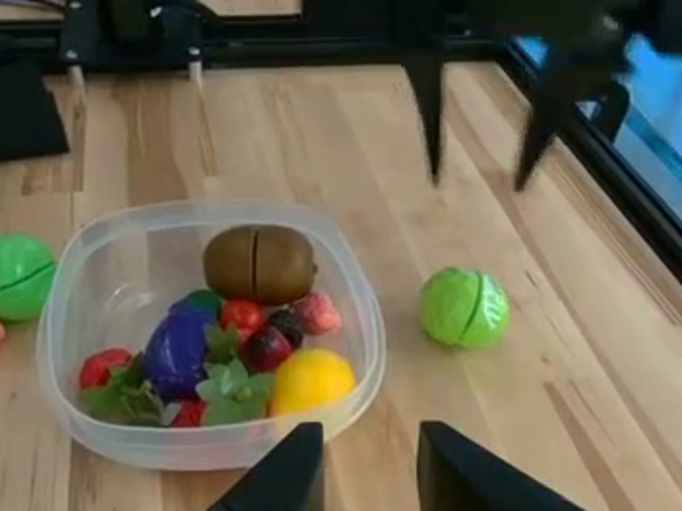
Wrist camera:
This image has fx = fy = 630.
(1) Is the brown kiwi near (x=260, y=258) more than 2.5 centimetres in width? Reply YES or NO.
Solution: YES.
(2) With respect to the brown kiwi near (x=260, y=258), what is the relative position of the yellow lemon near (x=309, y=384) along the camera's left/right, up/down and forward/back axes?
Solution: Right: 2.8 centimetres / down: 6.8 centimetres / back: 5.6 centimetres.
